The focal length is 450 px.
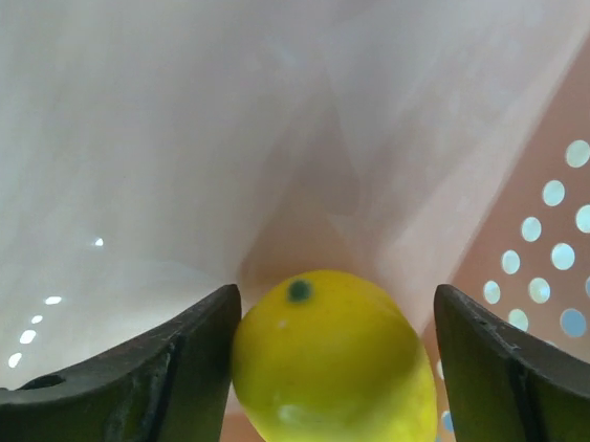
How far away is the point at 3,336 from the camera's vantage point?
14.8 cm

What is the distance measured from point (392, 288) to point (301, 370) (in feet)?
0.247

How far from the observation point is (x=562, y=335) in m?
0.137

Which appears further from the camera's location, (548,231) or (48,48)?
(548,231)

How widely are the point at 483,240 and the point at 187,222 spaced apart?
111 mm

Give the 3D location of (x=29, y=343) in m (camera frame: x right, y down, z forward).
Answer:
(-0.083, 0.039, 0.152)

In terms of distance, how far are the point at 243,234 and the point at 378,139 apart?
0.173ft

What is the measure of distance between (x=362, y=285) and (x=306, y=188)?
0.036 metres

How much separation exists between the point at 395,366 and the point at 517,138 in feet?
0.306

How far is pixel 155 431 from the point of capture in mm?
84

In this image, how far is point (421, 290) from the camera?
0.188 metres

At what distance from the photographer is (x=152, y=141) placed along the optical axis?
12.5cm

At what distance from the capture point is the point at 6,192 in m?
0.124

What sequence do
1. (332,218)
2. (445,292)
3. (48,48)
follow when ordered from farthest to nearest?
(332,218), (445,292), (48,48)

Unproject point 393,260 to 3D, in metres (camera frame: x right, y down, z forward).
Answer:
(0.039, 0.015, 0.173)

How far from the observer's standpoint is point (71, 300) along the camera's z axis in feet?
0.480

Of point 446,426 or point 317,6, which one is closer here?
point 317,6

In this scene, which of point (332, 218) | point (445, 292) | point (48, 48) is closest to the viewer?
point (48, 48)

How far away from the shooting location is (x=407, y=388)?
0.125 metres

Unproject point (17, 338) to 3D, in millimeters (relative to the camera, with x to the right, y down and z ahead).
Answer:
(-85, 37, 150)

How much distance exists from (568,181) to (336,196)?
79 millimetres

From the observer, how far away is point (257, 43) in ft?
0.385
